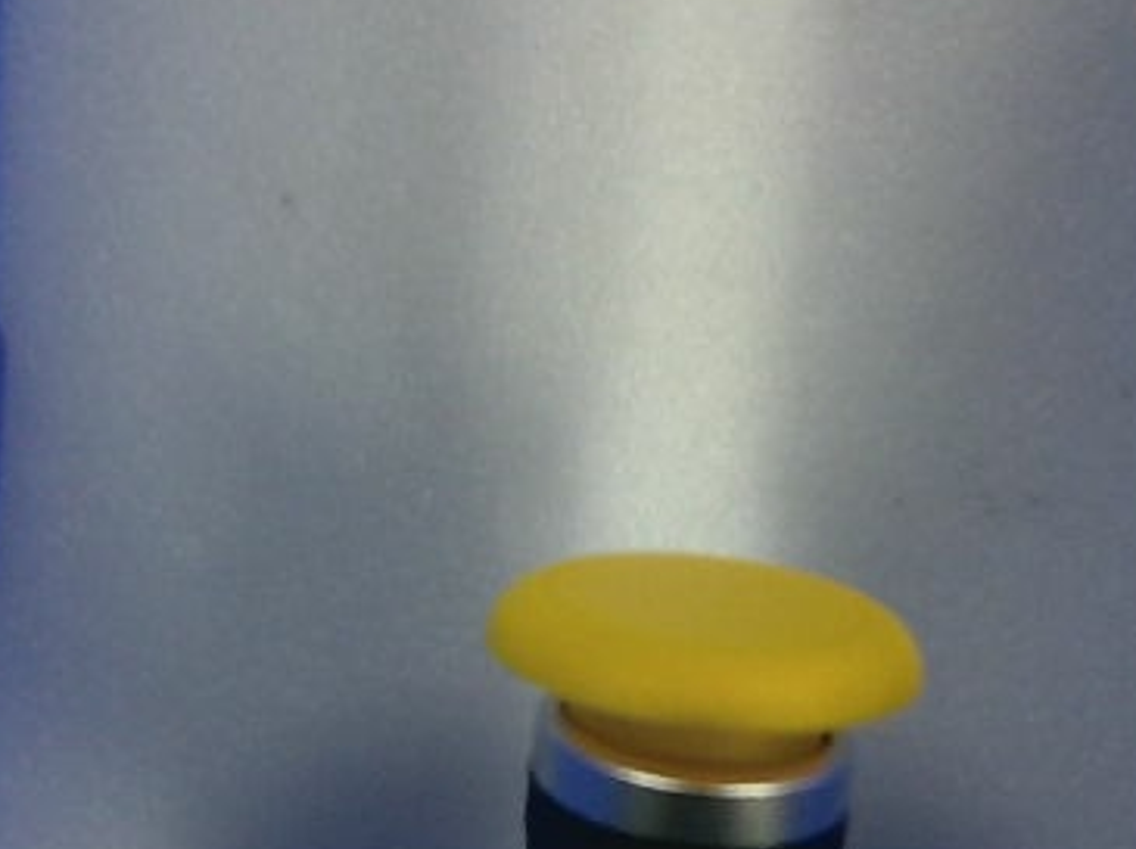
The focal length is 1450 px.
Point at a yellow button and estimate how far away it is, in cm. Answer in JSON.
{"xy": [726, 654], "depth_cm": 14.0}
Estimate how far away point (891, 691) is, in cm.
15.0
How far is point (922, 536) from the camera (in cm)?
17.7
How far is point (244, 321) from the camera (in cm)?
17.3
